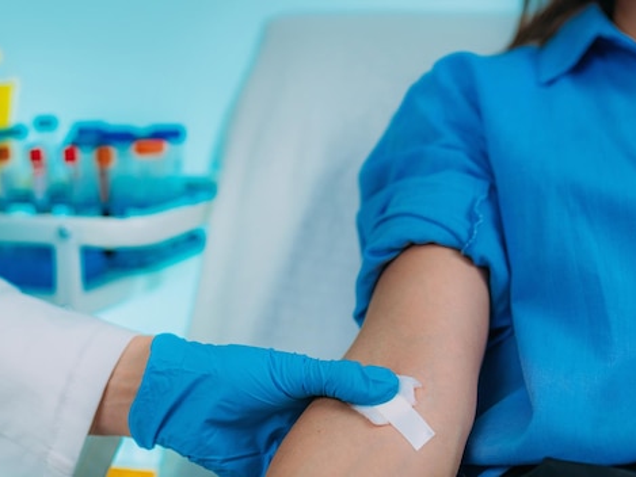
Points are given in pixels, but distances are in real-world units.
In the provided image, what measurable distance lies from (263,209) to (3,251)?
43 cm

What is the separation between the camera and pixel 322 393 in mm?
762

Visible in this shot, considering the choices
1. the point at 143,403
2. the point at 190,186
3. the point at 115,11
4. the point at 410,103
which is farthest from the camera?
the point at 115,11

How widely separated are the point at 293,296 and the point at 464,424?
1.50 ft

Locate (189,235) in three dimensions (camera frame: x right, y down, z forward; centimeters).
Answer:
(-25, -1, 161)

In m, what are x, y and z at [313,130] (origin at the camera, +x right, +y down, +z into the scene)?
(-0.01, -0.17, 1.30)

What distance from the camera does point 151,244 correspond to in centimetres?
140

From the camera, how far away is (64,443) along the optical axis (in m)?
0.83

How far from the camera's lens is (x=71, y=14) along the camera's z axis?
1856 millimetres

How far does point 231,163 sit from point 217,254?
0.56 feet

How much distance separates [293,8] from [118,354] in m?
1.07

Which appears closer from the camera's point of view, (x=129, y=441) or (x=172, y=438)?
(x=172, y=438)

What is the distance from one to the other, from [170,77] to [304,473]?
1276 millimetres

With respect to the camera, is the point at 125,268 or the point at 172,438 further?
the point at 125,268

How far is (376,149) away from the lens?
41.6 inches

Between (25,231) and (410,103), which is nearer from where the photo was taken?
(410,103)

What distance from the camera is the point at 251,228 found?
4.22 feet

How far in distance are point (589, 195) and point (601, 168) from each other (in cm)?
4

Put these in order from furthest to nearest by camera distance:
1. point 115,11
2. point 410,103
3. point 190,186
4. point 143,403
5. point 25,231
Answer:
point 115,11
point 190,186
point 25,231
point 410,103
point 143,403

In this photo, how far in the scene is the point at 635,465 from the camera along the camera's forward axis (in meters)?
0.75

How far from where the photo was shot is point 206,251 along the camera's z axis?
130cm

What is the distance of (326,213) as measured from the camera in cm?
125

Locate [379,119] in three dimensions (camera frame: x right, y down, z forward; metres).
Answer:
(0.09, -0.18, 1.28)
